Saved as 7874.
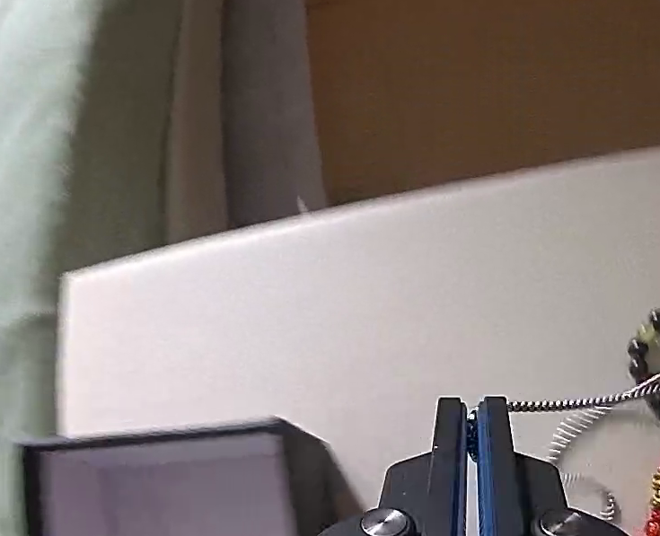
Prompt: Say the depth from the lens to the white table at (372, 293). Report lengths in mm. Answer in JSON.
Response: {"result_mm": 223}

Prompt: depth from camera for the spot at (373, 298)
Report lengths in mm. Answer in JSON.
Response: {"result_mm": 222}

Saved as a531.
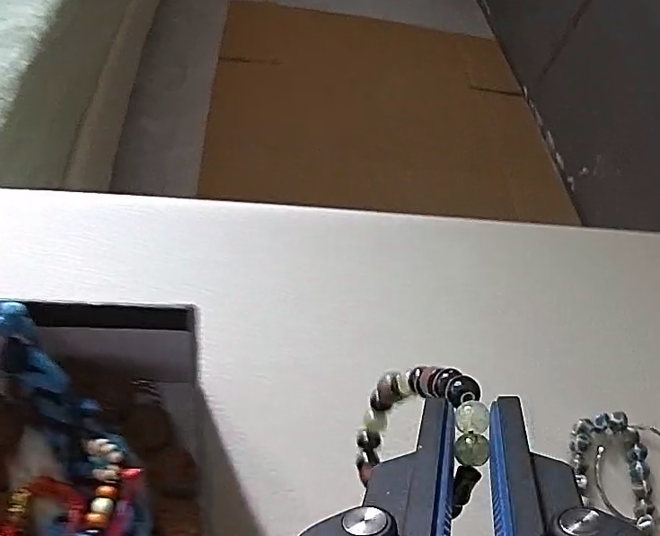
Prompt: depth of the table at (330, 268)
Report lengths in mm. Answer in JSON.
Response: {"result_mm": 257}

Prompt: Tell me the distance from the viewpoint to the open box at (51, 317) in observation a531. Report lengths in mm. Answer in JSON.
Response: {"result_mm": 162}

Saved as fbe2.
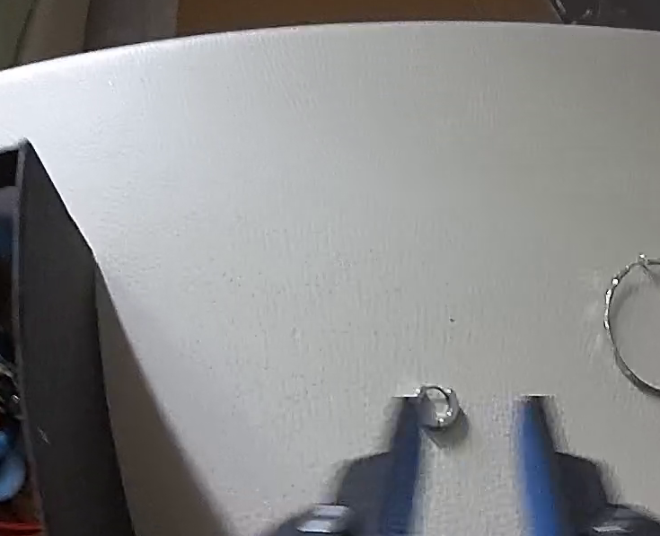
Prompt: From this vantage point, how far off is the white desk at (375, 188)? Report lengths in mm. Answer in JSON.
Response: {"result_mm": 182}

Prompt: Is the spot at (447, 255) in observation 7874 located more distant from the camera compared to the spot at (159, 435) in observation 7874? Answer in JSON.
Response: {"result": true}

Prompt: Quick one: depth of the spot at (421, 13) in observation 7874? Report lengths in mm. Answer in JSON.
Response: {"result_mm": 904}

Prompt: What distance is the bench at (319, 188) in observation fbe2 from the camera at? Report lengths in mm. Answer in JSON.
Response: {"result_mm": 181}

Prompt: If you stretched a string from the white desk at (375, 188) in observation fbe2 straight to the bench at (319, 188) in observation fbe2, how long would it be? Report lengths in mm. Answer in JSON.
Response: {"result_mm": 19}

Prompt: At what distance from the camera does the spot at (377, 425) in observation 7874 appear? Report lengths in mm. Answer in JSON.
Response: {"result_mm": 201}

